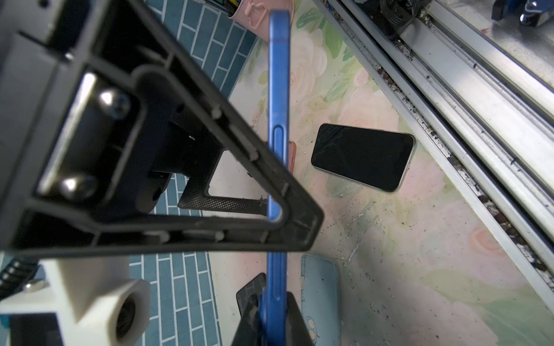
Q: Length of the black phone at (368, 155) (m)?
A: I'd guess 0.147 m.
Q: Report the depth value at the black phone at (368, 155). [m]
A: The camera is 0.280 m from the black phone at (368, 155).
